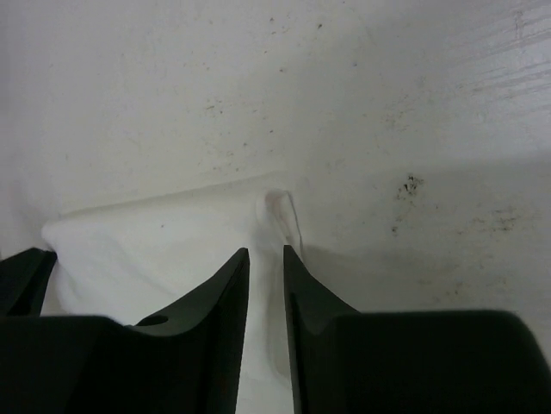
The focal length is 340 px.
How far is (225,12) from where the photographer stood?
17.1 centimetres

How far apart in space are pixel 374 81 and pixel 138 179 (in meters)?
0.187

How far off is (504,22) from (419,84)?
0.028 metres

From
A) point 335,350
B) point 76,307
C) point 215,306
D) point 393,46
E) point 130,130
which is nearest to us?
point 335,350

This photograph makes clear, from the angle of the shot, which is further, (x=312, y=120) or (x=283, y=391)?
(x=283, y=391)

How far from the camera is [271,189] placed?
0.169 meters

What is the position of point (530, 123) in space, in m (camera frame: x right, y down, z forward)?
(0.076, -0.026, 0.100)

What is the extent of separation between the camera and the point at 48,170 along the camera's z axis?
0.370 m

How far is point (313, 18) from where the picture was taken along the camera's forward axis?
0.460 feet

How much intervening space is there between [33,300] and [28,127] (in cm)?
20.0

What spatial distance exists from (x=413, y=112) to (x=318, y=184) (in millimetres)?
49

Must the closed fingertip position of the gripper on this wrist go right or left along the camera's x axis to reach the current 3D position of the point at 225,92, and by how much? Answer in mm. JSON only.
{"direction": "left", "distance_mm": 22}

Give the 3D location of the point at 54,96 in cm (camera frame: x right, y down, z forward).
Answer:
(-21.8, -11.2, 32.9)

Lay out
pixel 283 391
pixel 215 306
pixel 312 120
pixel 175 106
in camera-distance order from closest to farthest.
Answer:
pixel 215 306
pixel 312 120
pixel 283 391
pixel 175 106

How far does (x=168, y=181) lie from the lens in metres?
0.225

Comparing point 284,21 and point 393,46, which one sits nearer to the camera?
point 393,46

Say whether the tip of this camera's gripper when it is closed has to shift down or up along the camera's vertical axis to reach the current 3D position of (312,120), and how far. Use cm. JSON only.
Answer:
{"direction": "up", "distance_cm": 5.8}

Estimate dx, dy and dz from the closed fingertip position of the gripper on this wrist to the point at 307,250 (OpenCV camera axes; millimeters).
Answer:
(20, 0, 12)

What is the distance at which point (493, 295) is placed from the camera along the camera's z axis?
0.374 feet

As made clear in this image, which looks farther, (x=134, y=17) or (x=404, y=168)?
(x=134, y=17)

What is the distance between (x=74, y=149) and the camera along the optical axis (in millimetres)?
317

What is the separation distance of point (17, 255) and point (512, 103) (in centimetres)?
41.7

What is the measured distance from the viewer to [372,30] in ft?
0.413

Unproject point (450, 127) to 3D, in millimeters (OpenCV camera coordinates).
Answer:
(59, -28, 114)

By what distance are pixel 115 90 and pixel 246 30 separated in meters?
0.137

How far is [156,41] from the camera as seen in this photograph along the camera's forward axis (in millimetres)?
211

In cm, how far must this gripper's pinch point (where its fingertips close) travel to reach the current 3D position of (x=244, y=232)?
3.4
